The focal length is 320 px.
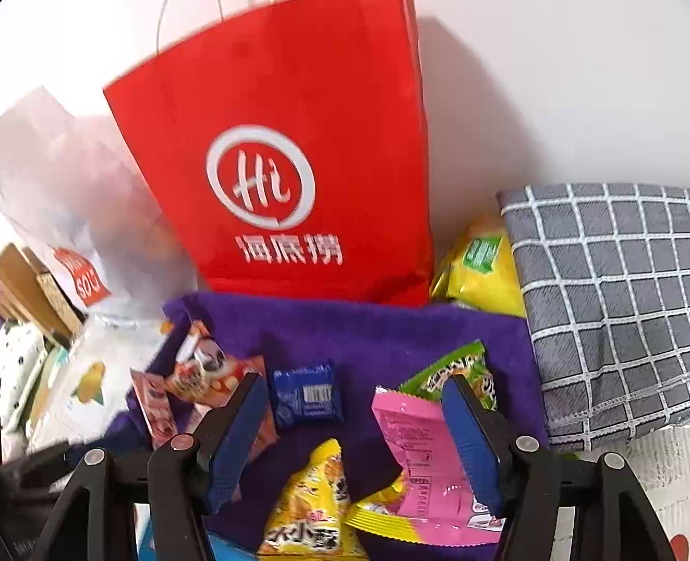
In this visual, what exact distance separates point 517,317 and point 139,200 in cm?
37.4

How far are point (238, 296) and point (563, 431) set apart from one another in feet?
0.999

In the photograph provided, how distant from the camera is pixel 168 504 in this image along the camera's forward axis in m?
0.048

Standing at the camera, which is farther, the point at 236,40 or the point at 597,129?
the point at 597,129

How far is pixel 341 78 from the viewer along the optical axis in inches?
6.01

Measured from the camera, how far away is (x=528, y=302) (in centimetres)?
22.1

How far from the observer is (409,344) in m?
0.262

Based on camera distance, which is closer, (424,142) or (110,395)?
(424,142)

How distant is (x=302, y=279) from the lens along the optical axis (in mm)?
279

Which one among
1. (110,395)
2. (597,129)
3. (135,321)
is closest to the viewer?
(597,129)

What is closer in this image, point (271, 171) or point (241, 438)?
point (241, 438)

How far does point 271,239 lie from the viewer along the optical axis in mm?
251

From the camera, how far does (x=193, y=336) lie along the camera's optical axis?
0.794ft

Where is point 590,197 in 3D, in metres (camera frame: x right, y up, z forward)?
(0.228, 0.082, 0.229)

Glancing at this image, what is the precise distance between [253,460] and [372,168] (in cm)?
23.2

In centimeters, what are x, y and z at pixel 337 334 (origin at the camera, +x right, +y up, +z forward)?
(-0.7, -4.8, 28.4)

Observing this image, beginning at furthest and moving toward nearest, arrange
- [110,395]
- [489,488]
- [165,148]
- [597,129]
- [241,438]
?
[110,395], [597,129], [165,148], [241,438], [489,488]

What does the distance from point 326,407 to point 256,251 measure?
0.140 meters

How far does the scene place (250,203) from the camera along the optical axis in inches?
8.96

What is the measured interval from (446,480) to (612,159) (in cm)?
34.4

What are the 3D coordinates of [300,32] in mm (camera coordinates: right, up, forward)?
(-25, 135, 135)

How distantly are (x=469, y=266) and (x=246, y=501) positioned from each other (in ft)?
0.871

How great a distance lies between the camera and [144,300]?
30.9 cm
